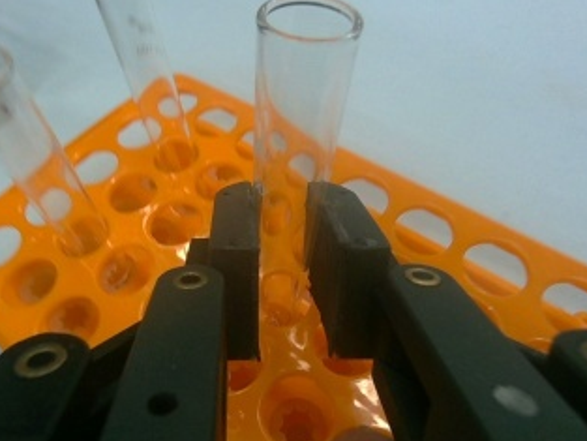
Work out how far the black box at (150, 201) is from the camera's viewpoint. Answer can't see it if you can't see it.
can't see it
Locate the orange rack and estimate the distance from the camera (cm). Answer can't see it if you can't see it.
(458, 243), 13.1cm
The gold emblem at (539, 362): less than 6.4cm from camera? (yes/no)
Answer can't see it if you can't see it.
can't see it
